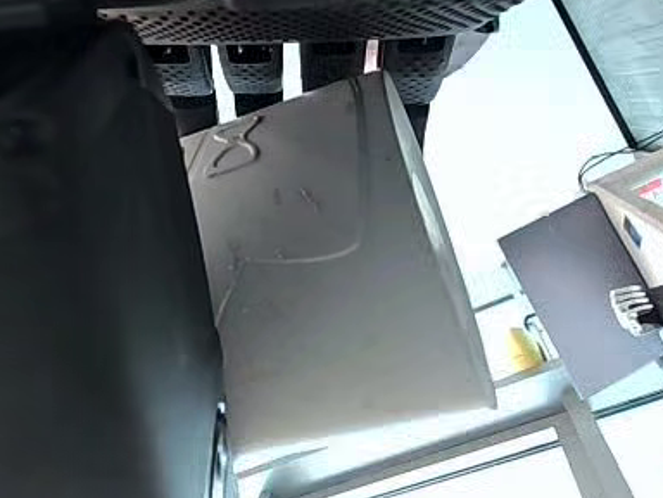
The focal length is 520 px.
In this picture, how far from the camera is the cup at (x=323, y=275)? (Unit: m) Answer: 0.092
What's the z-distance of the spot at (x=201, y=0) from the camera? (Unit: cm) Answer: 7.4
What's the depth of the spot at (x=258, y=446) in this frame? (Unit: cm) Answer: 8.5
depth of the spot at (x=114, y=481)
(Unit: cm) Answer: 5.5
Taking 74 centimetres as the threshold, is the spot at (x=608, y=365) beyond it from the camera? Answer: Yes.
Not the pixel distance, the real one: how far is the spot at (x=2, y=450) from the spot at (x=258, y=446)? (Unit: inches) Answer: 1.6
